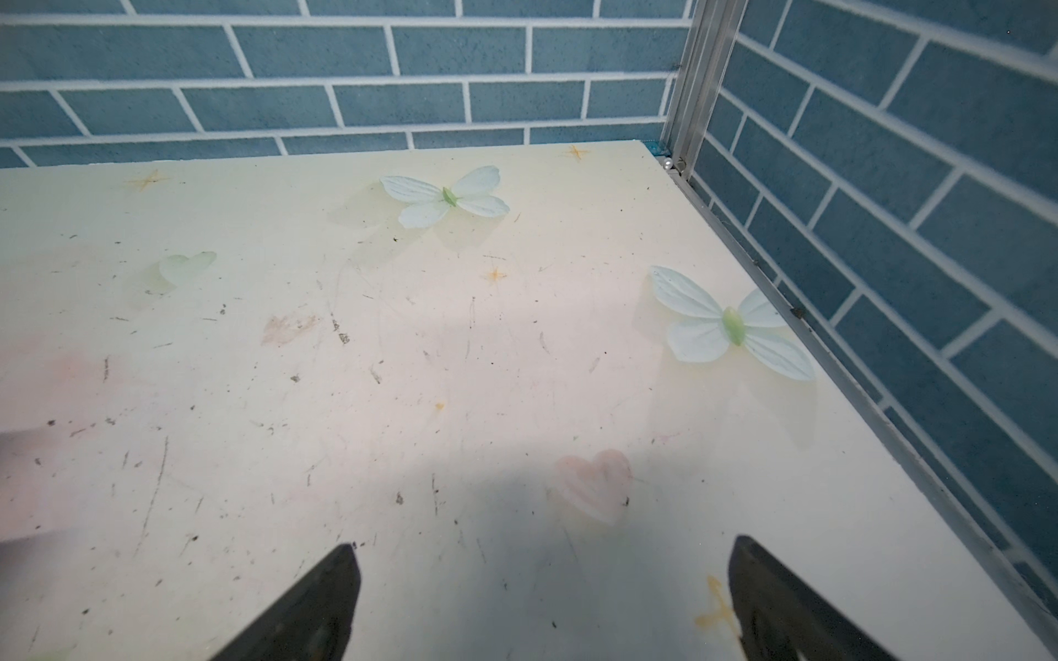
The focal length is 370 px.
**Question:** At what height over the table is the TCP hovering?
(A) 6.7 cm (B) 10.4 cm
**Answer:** (A)

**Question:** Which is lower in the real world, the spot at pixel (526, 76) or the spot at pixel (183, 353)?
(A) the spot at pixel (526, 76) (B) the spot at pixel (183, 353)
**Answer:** (B)

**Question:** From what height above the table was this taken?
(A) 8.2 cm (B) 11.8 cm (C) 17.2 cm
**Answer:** (C)

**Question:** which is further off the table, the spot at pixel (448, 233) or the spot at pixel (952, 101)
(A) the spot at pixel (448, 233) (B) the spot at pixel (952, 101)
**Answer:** (B)

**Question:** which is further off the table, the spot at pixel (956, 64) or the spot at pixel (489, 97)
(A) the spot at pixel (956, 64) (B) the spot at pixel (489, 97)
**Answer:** (A)

